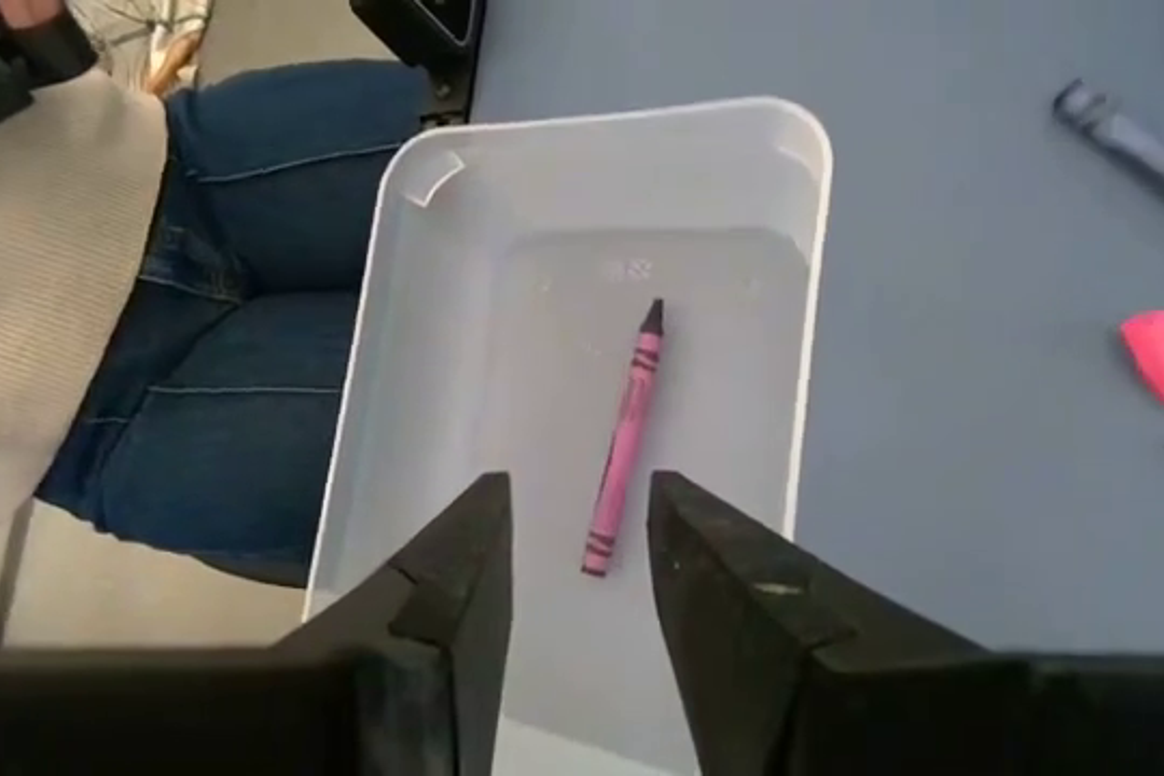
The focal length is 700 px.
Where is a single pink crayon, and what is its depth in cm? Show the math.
Location: (619, 440)
Opposite edges: (593, 575), (661, 303)
Size in pixels = √((661 − 593)² + (575 − 303)²) = 280 px
True size ≈ 8.9 cm
Depth = focal length × true size / size in pixels = 700 × 8.9 / 280 = 22.2 cm
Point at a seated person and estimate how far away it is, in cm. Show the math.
Location: (156, 369)
Opposite edges: (57, 505), (129, 91)
Size in pixels = √((129 − 57)² + (505 − 91)²) = 420 px
True size ≈ 29.2 cm
Depth = focal length × true size / size in pixels = 700 × 29.2 / 420 = 48.7 cm
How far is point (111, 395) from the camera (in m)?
0.461
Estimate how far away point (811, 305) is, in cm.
16.2
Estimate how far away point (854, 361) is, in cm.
20.5
